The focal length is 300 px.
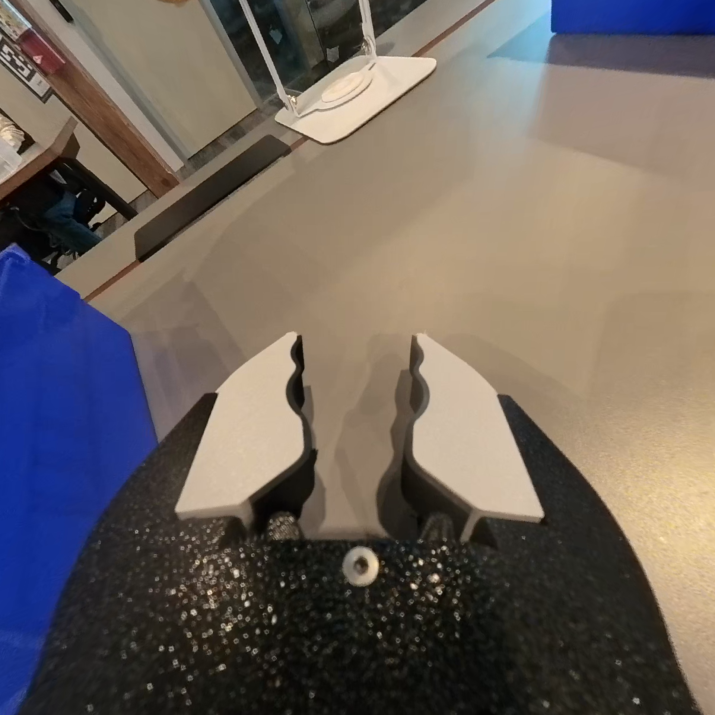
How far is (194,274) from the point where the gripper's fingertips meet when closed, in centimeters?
26.2

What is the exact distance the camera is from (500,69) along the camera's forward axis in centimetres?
30.0

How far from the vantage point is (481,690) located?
38mm

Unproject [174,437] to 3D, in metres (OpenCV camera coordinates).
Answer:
(-0.047, 0.021, 0.077)

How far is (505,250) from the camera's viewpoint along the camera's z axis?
18.7 cm

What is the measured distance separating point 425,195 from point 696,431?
0.716 feet

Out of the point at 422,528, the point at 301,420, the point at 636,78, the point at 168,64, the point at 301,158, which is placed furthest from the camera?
the point at 168,64

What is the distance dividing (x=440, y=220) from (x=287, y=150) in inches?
11.59

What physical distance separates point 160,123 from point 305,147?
3.56 m

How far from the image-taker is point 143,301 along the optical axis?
1.095 ft

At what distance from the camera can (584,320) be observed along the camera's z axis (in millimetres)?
149

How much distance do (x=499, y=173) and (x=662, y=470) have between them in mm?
212

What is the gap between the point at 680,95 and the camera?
0.20 m

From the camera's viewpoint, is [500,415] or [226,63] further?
[226,63]

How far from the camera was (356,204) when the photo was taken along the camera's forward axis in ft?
0.90

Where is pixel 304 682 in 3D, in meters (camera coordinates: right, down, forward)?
(-0.007, 0.042, 0.039)

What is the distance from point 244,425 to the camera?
0.266 feet

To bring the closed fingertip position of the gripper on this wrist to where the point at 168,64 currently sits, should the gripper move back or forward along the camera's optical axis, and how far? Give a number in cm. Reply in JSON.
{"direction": "forward", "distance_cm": 245.6}

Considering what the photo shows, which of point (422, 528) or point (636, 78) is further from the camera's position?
point (636, 78)

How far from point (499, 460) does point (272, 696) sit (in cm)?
5.9

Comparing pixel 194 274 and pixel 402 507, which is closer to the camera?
pixel 402 507

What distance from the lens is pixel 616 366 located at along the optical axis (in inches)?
5.26

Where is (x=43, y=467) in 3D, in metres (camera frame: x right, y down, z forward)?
(-0.132, 0.046, 0.126)

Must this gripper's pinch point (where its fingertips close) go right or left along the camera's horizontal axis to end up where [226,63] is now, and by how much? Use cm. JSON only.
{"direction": "left", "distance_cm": 120.4}

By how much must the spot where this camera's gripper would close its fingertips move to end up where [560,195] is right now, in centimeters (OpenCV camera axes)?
(13.0, -9.5, 4.9)

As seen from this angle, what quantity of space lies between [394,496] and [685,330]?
0.484 feet

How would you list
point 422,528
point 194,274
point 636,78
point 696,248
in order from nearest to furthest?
point 422,528, point 696,248, point 636,78, point 194,274
